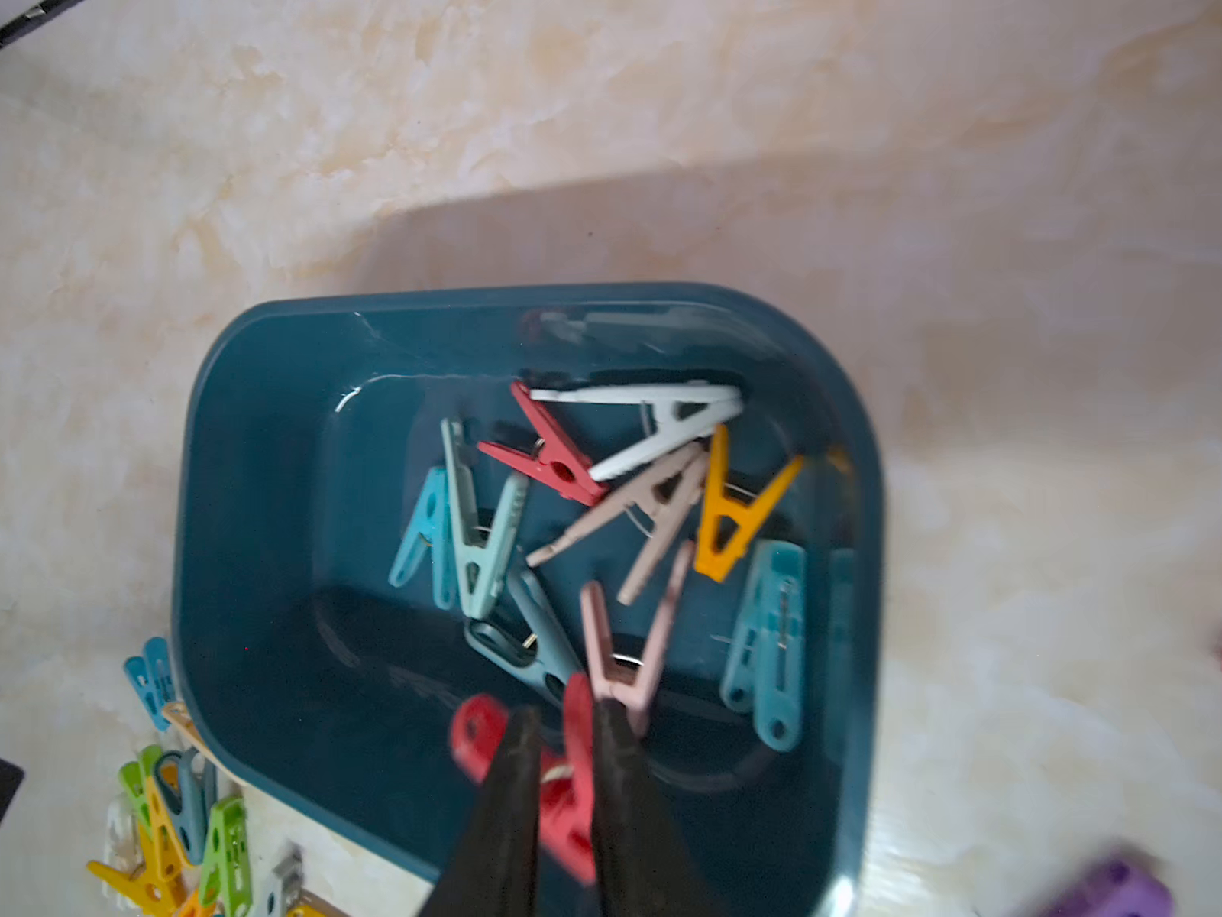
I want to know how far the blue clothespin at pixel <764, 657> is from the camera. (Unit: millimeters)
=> Approx. 159 mm
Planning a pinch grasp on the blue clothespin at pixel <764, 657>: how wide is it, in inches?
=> Approx. 0.9 in
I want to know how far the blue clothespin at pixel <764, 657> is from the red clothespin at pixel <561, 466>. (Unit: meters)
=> Approx. 0.094 m
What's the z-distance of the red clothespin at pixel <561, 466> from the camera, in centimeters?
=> Approx. 20.3 cm
